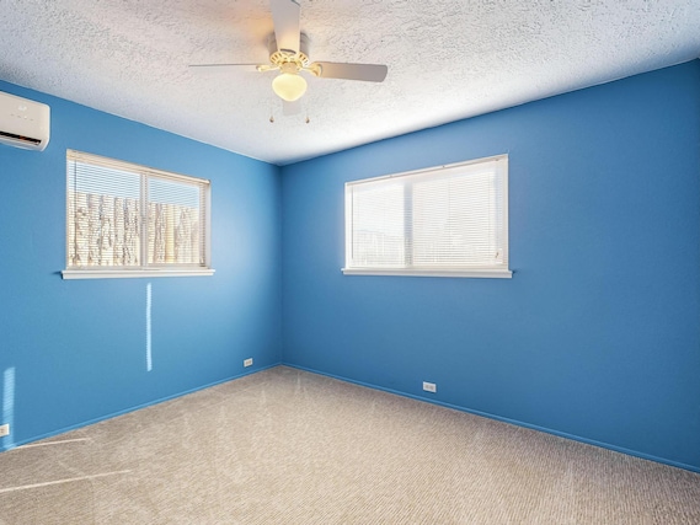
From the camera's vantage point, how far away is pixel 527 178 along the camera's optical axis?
2790mm

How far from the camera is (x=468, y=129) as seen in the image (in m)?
3.11

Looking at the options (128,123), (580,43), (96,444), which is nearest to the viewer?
(580,43)

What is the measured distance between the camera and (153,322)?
3.34 m

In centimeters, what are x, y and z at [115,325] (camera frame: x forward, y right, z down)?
(308, -197, 53)

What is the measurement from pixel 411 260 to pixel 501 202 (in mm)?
984

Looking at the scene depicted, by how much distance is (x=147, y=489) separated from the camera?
2061mm

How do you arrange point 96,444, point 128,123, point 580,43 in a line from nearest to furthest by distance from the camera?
point 580,43, point 96,444, point 128,123

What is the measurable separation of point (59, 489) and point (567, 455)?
3079mm

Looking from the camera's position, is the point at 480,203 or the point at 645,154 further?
the point at 480,203

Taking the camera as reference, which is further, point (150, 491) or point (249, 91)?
point (249, 91)

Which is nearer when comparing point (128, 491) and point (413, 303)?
point (128, 491)

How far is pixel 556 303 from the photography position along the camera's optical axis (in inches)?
105

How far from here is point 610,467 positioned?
222 cm

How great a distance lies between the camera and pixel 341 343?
13.1ft

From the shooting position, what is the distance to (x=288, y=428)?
2834mm

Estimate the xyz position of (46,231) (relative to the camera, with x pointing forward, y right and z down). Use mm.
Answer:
(2706, -2238, -226)

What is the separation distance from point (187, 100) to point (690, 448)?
4090mm

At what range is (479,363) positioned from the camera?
302 cm

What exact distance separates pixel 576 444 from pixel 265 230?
11.9 ft

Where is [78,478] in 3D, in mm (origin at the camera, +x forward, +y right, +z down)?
(2164, -1603, 1279)

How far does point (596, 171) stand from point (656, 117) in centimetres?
43

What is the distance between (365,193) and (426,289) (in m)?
1.27
